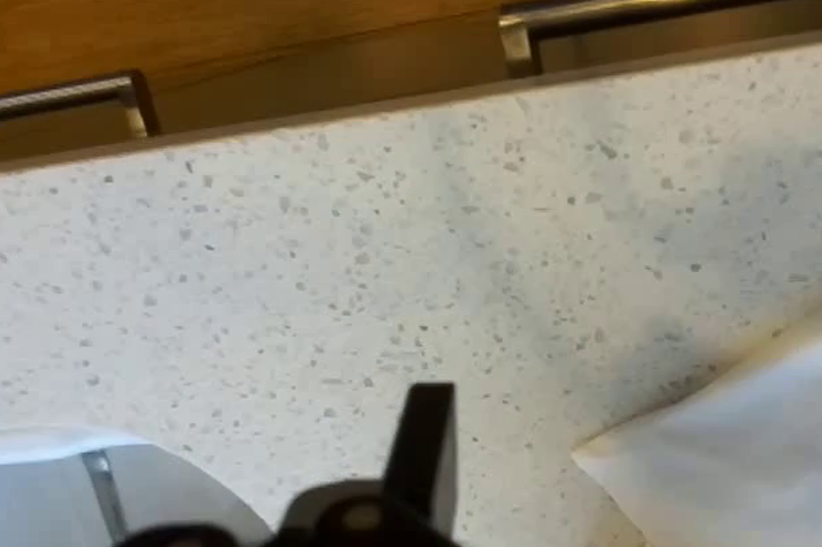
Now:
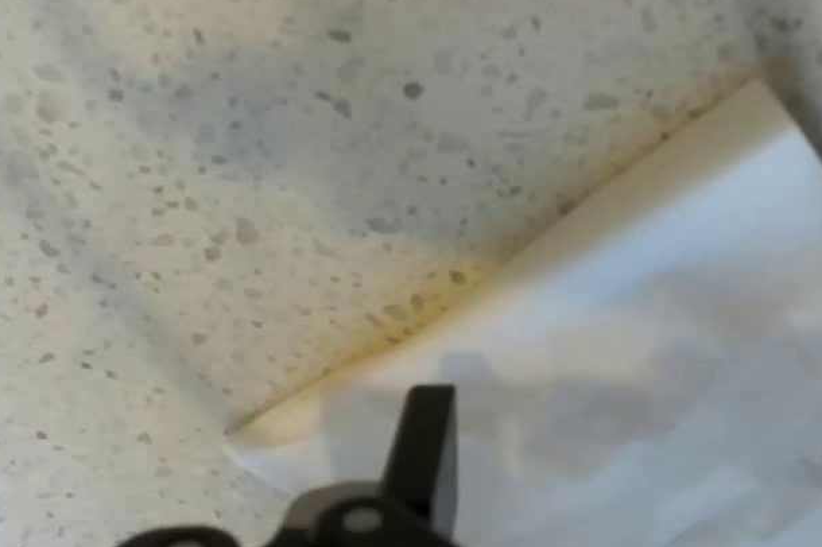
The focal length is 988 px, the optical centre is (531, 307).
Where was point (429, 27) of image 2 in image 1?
[706, 236]
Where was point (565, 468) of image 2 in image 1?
[769, 485]
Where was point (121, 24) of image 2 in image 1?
[552, 229]
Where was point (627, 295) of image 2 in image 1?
[809, 385]
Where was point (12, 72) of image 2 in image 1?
[496, 250]
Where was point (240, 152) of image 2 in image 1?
[601, 294]
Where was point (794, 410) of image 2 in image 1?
out of view
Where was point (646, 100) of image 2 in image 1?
out of view
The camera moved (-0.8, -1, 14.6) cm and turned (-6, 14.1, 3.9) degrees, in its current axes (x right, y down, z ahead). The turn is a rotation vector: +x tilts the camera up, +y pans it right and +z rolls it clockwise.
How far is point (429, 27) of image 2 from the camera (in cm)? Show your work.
In image 1: (706, 236)
Lens distortion: small
With the camera's turn undone = (706, 236) rotated by (6, -14.1, -3.9) degrees = (453, 128)
Disparity in y = 128 − 27 = 101 px
Pixels from centre = 128 − 307 = -179 px
Depth = (focal length × move down − pixels from centre × move ahead) / disparity = (988 × (-1) − (-179) × 14.6) / 101 = (-988 − (-2613.4)) / 101 = 1625.4 / 101 = 16.1 cm
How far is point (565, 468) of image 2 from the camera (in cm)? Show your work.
In image 1: (769, 485)
Lens distortion: small
With the camera's turn undone = (769, 485) rotated by (6, -14.1, -3.9) degrees = (528, 368)
Disparity in y = 368 − 468 = -100 px
Pixels from centre = 368 − 307 = 61 px
Depth = (focal length × move down − pixels from centre × move ahead) / disparity = (988 × (-1) − 61 × 14.6) / (-100) = (-988 − 890.6) / (-100) = -1878.6 / (-100) = 18.8 cm
